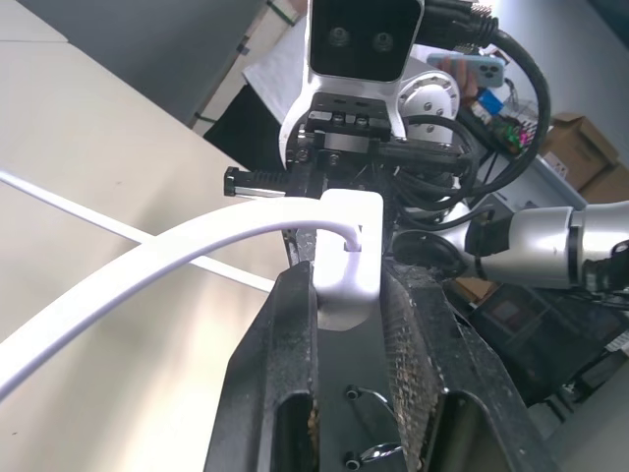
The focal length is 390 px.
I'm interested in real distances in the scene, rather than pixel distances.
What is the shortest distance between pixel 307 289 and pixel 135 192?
0.340 metres

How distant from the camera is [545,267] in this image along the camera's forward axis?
282 millimetres

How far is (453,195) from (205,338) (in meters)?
0.205

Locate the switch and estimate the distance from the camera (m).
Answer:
(346, 260), 0.091 m

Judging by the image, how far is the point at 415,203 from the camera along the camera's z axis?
210 millimetres

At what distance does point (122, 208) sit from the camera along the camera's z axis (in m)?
0.337

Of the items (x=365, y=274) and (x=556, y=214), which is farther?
(x=556, y=214)

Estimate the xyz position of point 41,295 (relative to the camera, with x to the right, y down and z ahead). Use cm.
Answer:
(-16.1, 3.4, 22.6)

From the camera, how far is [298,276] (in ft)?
0.280

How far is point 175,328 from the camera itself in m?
0.281

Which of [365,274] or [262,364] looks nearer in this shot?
[262,364]

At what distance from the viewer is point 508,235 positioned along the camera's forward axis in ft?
0.967

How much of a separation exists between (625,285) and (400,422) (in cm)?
25.4

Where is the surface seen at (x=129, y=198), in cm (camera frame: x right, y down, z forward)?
(-17.1, -3.6, 35.6)

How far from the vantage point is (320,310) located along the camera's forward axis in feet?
0.305

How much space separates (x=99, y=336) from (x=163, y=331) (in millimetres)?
44

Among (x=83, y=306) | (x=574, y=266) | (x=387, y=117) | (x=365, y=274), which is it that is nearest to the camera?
(x=83, y=306)

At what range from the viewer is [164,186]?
0.412 meters
